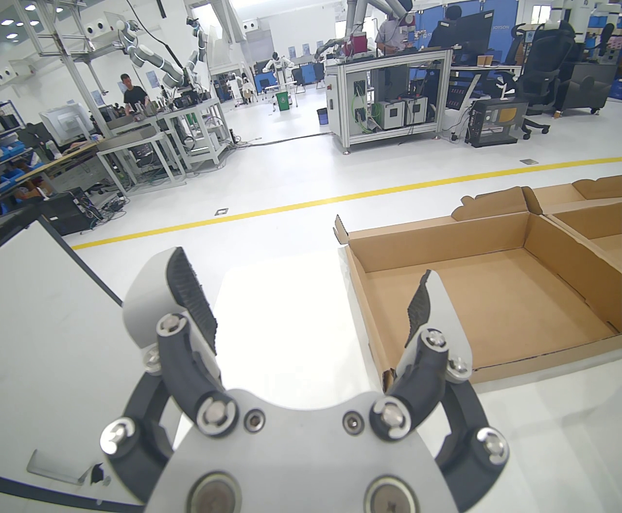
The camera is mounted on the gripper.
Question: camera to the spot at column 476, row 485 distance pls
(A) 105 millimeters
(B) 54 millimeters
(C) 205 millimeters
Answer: B

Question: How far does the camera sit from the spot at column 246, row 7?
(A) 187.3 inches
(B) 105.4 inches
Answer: A

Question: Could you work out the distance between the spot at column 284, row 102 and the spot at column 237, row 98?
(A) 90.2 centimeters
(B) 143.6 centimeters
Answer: B

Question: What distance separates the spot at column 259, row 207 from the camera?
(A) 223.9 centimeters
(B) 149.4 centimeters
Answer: A

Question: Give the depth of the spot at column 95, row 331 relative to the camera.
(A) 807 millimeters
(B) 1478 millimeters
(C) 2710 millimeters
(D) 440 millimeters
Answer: D

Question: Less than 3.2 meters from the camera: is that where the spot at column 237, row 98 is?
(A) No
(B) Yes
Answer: A

